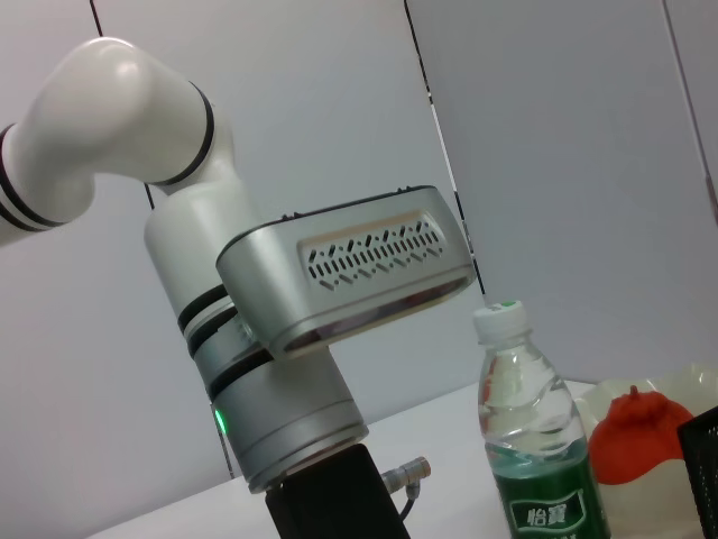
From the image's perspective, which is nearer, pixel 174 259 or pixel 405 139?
pixel 174 259

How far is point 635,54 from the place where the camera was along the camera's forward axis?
24.86 inches

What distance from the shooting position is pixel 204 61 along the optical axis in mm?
857

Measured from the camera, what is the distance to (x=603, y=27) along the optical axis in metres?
0.65

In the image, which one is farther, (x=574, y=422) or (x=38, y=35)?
(x=38, y=35)

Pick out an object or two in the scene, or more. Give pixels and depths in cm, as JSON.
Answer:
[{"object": "orange", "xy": [635, 432], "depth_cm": 50.1}]

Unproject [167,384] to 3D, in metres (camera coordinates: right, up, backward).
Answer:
(-0.244, -0.140, -0.839)

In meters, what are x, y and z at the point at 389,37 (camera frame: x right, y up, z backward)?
(0.032, 0.321, -0.940)

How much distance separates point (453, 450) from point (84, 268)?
0.47m

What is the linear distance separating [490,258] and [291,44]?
391 millimetres

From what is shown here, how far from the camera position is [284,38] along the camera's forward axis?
0.89m

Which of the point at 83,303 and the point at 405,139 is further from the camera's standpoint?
the point at 405,139

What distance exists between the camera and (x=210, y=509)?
755 millimetres

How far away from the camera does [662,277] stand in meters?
0.68

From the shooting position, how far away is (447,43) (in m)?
0.89

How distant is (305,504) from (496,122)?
24.63 inches

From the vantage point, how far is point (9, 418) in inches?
30.60

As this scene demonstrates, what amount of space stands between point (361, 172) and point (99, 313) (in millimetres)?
378
